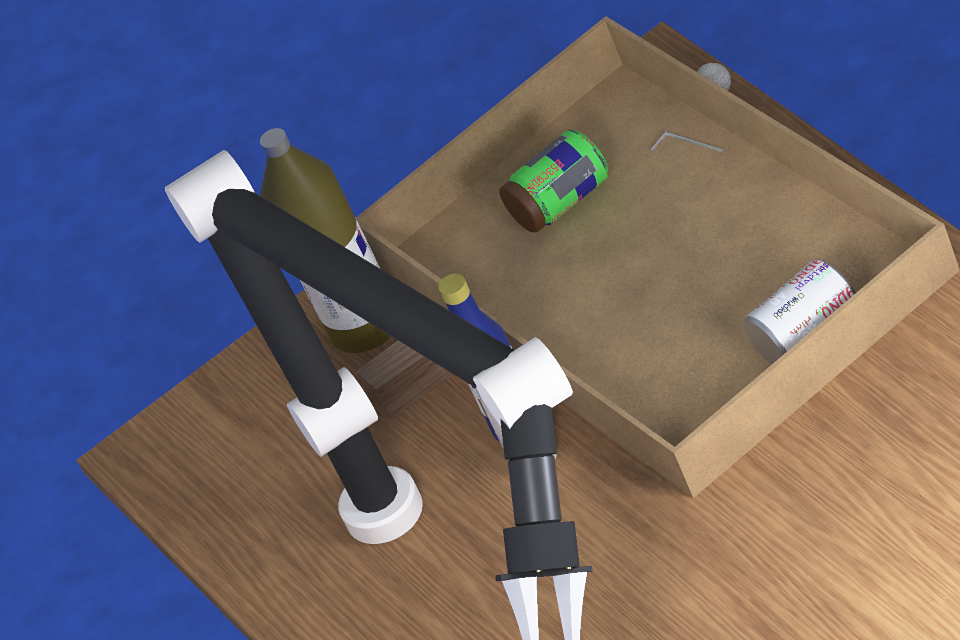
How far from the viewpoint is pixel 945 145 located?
19.479 feet

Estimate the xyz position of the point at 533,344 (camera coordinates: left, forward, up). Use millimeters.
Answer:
(-53, 4008, -24)

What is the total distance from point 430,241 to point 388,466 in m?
0.38

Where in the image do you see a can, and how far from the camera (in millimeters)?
(796, 309), 4411 millimeters

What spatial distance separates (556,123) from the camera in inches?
190.65

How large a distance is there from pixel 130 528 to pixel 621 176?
4.741ft

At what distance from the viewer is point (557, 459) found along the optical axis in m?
4.47

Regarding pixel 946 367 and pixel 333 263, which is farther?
pixel 946 367

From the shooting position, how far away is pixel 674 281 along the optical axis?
4.60 meters

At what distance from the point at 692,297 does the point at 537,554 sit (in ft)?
2.22

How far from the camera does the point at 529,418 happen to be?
3.99 m

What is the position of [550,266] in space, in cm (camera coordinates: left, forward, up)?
(-8.1, 467.9, 6.1)

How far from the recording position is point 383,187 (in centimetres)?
626.3

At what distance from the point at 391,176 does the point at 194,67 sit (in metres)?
0.50

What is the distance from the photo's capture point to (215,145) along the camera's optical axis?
21.185 ft

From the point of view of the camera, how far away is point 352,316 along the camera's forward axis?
15.237 feet

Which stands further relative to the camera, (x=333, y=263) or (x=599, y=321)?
(x=599, y=321)

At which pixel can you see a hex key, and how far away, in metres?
(685, 139), 4.748 metres

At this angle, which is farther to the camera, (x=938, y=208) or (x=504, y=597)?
(x=938, y=208)
